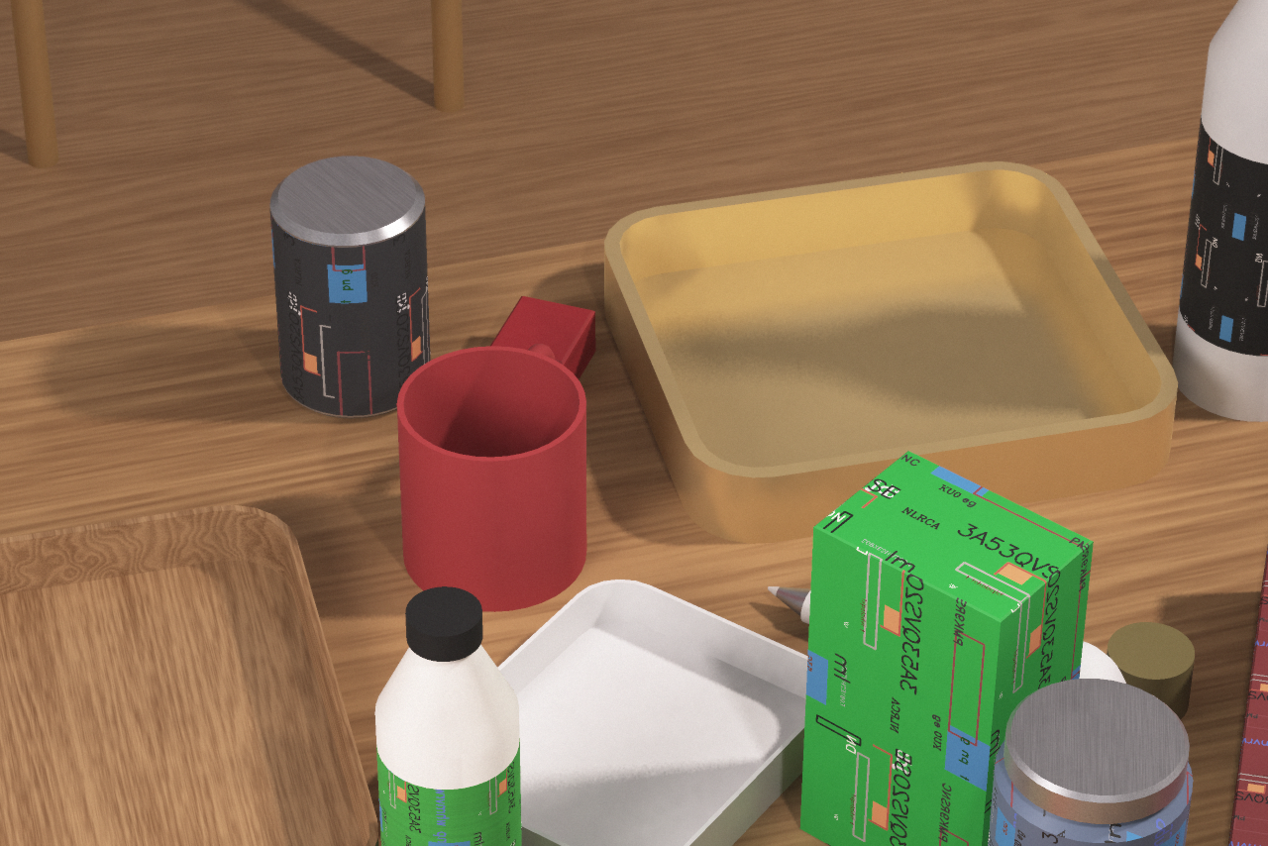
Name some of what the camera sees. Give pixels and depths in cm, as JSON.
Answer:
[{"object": "mug", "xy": [493, 503], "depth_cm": 169.8}, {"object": "jar", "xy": [1092, 770], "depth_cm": 143.9}]

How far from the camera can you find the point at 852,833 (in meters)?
1.602

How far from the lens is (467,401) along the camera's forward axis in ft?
5.789

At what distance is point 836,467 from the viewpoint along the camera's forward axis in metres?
1.760

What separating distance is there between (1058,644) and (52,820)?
0.438 meters

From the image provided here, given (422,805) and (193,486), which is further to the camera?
(193,486)

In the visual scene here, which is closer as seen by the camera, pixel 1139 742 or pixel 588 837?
pixel 1139 742

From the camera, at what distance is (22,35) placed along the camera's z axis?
3.372m

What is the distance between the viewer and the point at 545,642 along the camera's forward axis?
1693mm

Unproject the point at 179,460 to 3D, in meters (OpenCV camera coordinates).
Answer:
(-0.219, 0.018, 1.825)

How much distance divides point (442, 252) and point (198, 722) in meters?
1.709

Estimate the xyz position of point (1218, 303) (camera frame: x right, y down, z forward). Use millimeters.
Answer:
(281, -57, 1821)

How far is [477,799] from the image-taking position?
1505 millimetres

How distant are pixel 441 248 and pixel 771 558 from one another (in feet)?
5.334

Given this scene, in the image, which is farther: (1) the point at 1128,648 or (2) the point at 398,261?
(2) the point at 398,261

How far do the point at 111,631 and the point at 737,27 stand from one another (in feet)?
6.636

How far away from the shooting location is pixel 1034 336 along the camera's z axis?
190.3 centimetres

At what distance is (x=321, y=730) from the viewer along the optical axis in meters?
1.669
